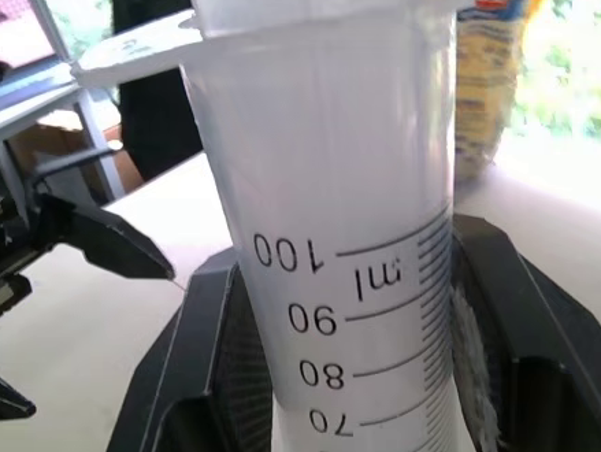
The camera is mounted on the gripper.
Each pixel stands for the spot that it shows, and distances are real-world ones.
Prompt: Any idea how far the spot at pixel x=370, y=428 is from the spot at pixel x=244, y=171? Tell me briefly.
Response: 4.4 centimeters

Prompt: How much distance separates the camera from the spot at pixel x=244, y=171? Tell me briefly.
Response: I'd say 6.8 centimeters.

Prompt: What's the spatial distance between the spot at pixel x=347, y=445 and the spot at pixel x=377, y=102? Tell me briefly.
Response: The distance is about 5.4 centimeters.

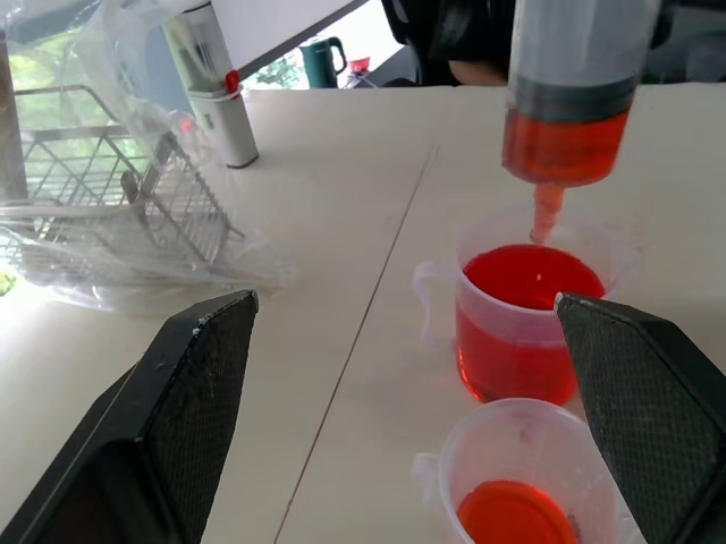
Prompt: Any idea how far the spot at pixel x=171, y=521 is from the spot at pixel x=614, y=406? Tell me briefly.
Response: 7.5 centimeters

Prompt: How much distance separates the camera from the spot at pixel x=605, y=447? Tell me briefly.
Response: I'd say 8.2 centimeters.

Prompt: What's the spatial distance between the spot at pixel x=605, y=447 and the spot at pixel x=135, y=283? Tell me briefly.
Response: The distance is about 39.4 centimeters.

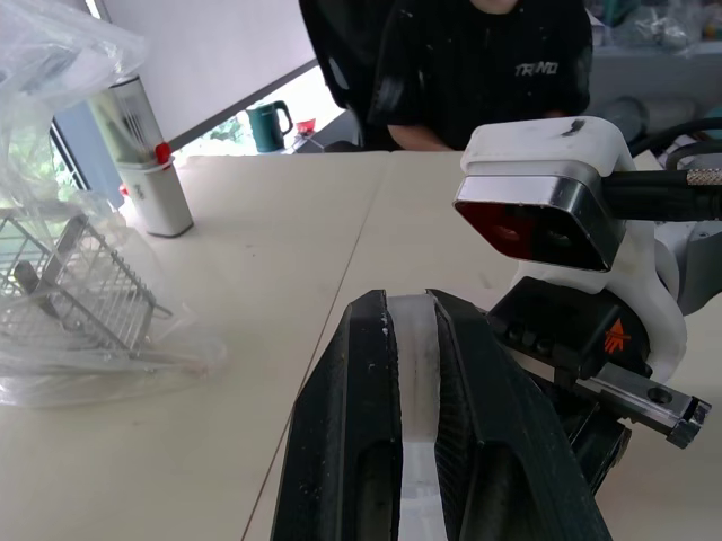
Prompt: Any idea how far the spot at pixel x=518, y=88 is from the spot at pixel x=545, y=191? Tell me briefly.
Response: 99.8 centimeters

Prompt: How much distance separates the camera from the spot at pixel x=518, y=88? Tell me briefly.
Response: I'd say 98.8 centimeters.

Prompt: What's the spatial distance between the spot at pixel x=390, y=24 and the spot at pixel x=108, y=304? Tell me briefly.
Response: The distance is about 86.5 centimeters.

